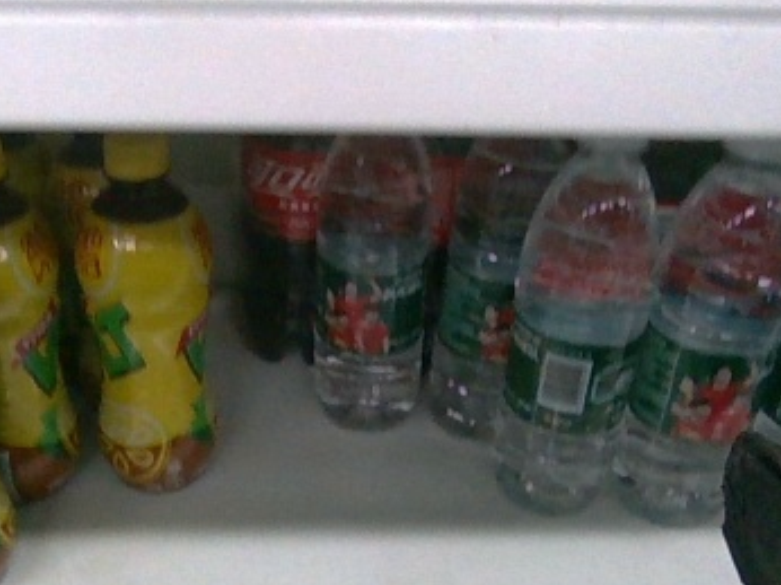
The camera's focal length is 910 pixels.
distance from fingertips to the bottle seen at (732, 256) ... 36.7cm
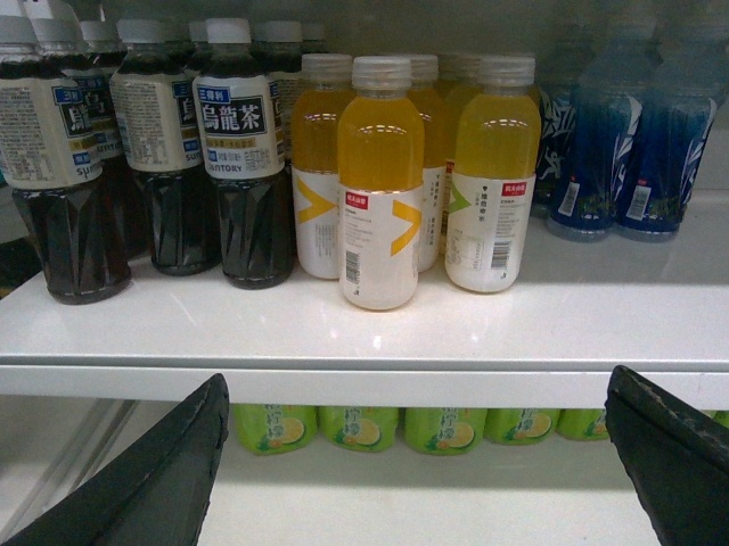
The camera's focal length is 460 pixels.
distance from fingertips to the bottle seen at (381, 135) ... 24.4cm
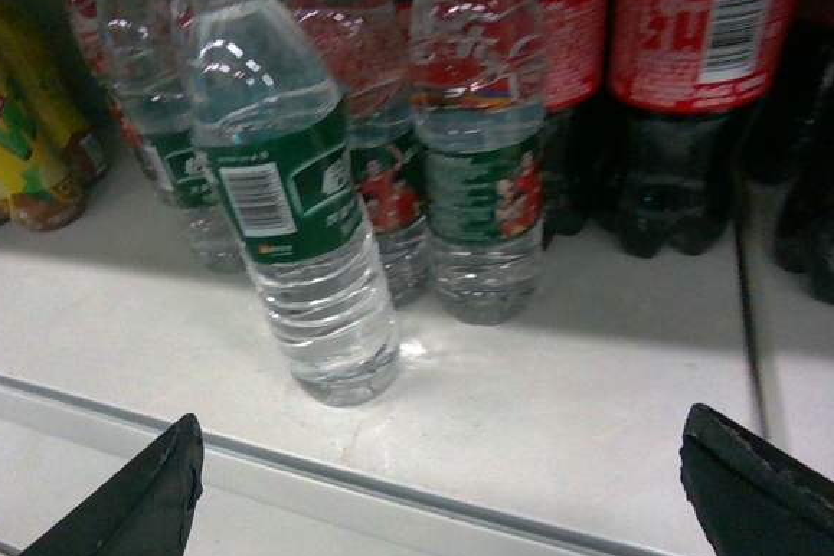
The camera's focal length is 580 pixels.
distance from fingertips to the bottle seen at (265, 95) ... 14.8cm
